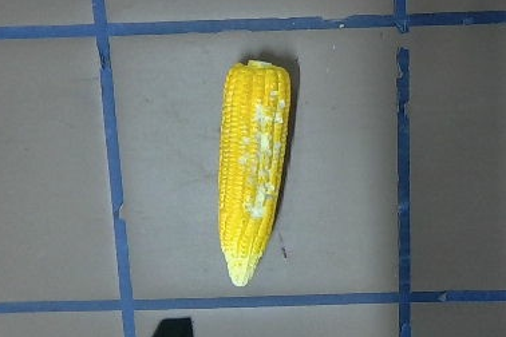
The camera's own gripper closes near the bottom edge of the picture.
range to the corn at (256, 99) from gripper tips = 31.8 cm.
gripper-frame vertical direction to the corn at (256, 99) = Up.
